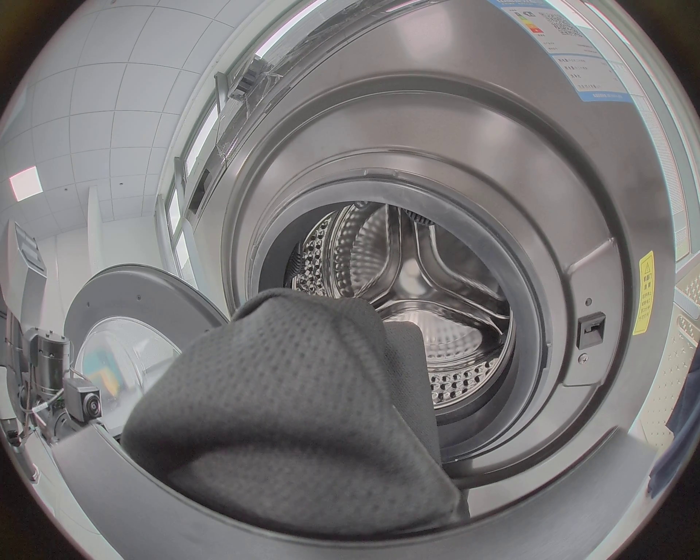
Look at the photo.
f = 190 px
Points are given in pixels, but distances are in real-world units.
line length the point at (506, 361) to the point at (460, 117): 22.4cm
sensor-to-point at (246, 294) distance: 25.9cm
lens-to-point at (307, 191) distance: 15.3cm
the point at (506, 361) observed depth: 15.5cm
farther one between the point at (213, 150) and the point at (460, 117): the point at (213, 150)
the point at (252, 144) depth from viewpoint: 16.6cm
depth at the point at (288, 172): 16.2cm
